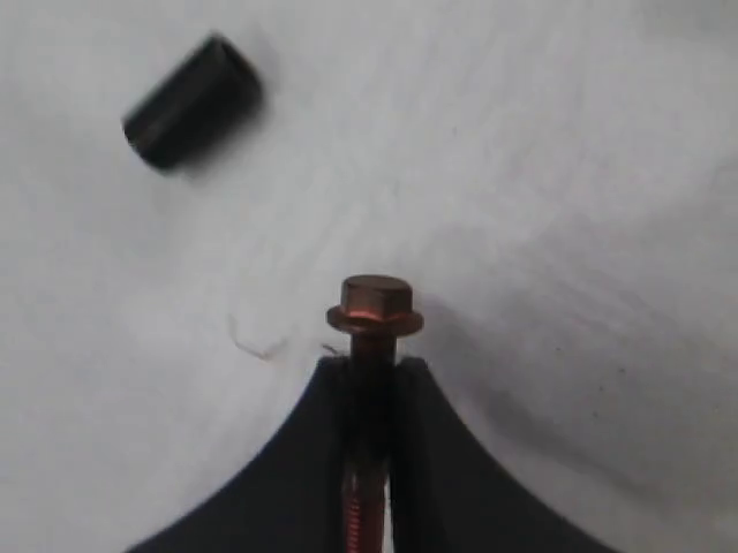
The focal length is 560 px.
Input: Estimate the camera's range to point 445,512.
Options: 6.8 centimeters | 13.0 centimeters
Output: 6.8 centimeters
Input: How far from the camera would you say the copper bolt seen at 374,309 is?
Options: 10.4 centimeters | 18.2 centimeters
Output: 10.4 centimeters
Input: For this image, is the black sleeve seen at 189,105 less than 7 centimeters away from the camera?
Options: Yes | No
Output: No
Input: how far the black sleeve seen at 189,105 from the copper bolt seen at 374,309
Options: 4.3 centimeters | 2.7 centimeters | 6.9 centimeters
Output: 6.9 centimeters
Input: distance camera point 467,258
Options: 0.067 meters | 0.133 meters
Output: 0.133 meters
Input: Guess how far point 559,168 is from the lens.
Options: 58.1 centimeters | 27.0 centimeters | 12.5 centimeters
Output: 12.5 centimeters
